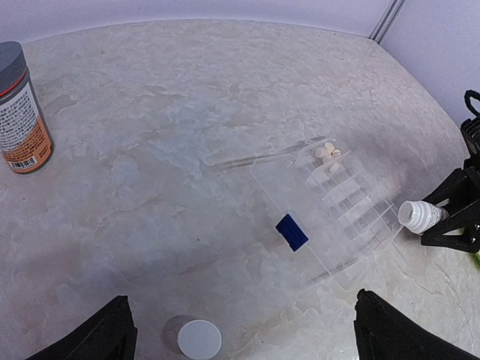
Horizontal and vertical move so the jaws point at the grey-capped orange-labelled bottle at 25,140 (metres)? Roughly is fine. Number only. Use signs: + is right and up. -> (-0.17, 0.04)
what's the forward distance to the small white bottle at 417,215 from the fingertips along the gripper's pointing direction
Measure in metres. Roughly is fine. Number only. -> 0.12
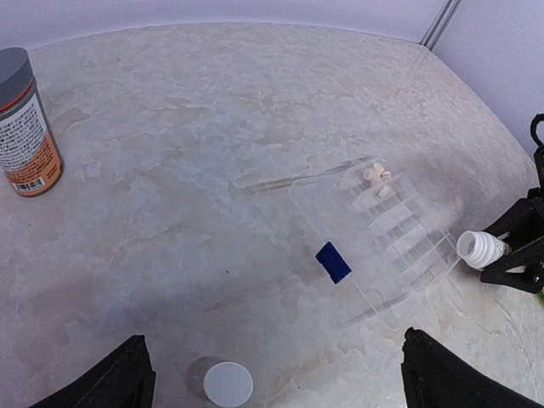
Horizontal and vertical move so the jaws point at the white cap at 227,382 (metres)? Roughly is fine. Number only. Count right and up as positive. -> (-0.03, -0.07)
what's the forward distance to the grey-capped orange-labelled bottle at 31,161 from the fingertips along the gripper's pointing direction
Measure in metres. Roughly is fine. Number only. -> 0.10
